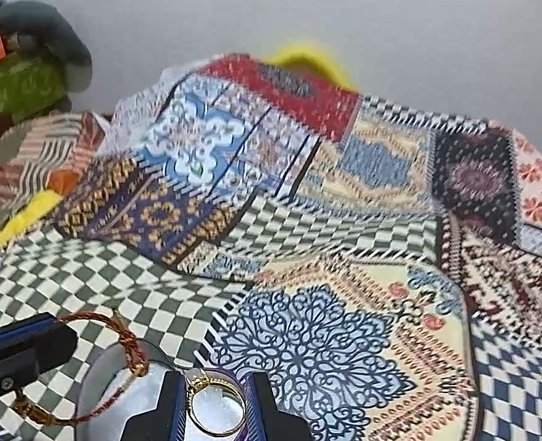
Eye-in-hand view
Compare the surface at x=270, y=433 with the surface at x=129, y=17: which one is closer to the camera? The surface at x=270, y=433
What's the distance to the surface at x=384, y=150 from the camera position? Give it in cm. 57.9 centimetres
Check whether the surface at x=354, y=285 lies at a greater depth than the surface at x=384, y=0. Nope
